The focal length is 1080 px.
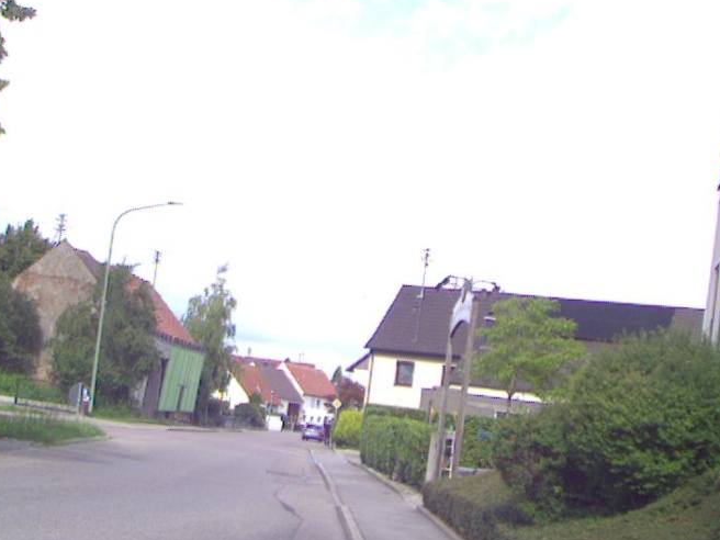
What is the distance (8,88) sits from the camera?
13824 millimetres

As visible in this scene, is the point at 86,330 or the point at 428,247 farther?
the point at 428,247

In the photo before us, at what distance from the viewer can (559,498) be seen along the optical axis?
941cm

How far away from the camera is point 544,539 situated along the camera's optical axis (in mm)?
8578

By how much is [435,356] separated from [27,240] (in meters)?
30.1

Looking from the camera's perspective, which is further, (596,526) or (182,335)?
(182,335)

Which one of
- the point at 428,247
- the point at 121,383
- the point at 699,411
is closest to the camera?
the point at 699,411

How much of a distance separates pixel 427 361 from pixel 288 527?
42677 mm

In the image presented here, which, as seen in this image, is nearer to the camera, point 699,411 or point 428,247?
point 699,411

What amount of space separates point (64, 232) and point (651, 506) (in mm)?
54334

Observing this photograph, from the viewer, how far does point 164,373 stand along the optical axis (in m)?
65.4

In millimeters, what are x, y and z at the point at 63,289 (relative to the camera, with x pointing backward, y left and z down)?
(-57592, 15996, 1009)

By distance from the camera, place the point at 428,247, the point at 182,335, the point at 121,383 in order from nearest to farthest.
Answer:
the point at 121,383 < the point at 428,247 < the point at 182,335

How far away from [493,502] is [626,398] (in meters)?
2.99

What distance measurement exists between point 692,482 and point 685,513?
0.49m

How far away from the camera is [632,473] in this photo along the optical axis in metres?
8.34

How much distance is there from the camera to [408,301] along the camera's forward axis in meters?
58.5

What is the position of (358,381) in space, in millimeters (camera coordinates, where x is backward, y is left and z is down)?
(-68048, 184, 6855)

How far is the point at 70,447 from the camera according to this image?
20.9m

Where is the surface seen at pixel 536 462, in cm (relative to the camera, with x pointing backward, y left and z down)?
(-951, -154, 163)

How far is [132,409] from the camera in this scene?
5463cm

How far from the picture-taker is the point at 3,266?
6811 centimetres

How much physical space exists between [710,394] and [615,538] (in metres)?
1.29
